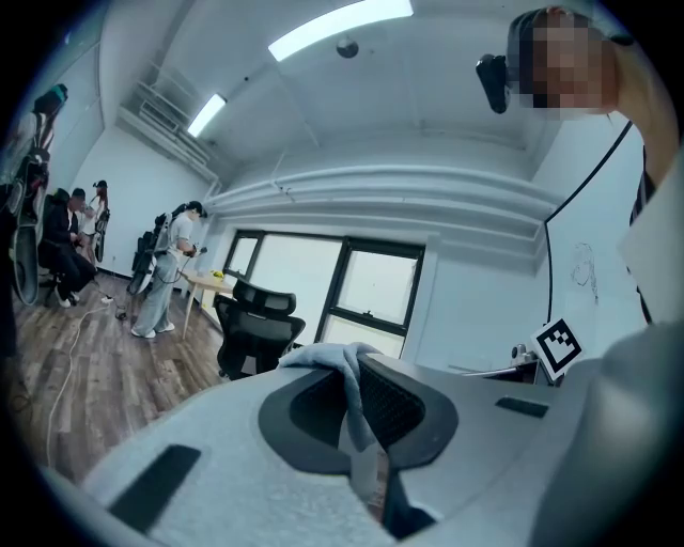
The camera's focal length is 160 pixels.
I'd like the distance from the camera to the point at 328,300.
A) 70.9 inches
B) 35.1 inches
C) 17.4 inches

A

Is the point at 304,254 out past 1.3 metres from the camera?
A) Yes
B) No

A

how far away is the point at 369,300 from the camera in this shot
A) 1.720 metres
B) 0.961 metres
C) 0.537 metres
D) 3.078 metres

A

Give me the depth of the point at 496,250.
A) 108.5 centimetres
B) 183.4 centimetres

A

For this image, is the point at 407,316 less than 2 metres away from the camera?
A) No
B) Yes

B

